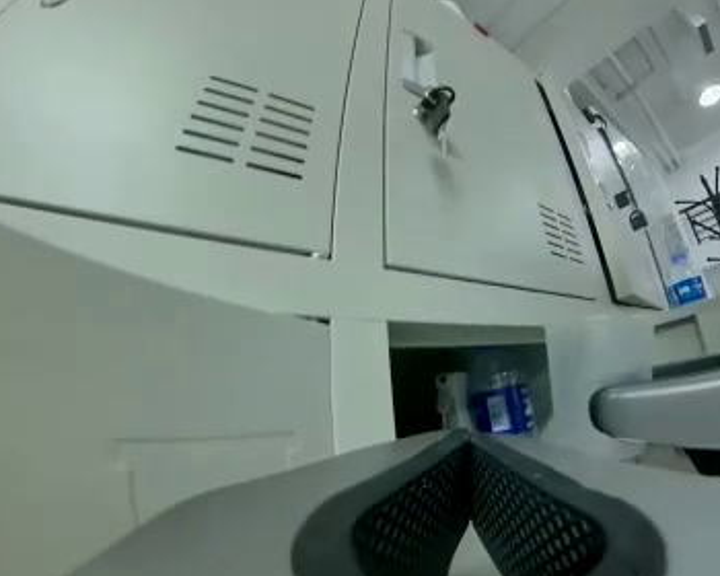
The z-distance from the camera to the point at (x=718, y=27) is 1351 mm.
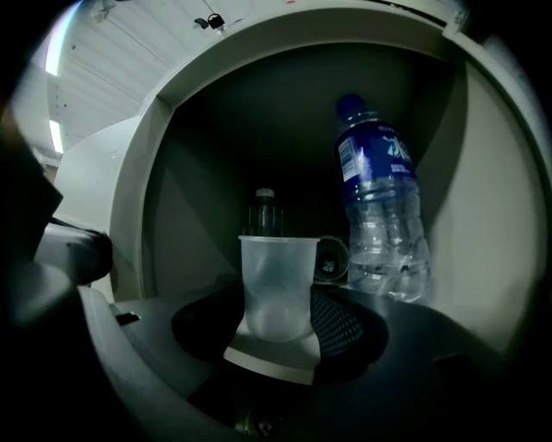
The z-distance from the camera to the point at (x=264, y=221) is 249 mm.
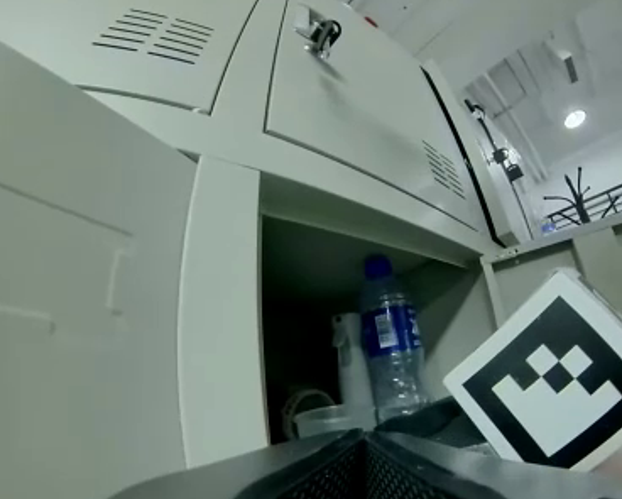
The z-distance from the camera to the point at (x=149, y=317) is 79 mm.
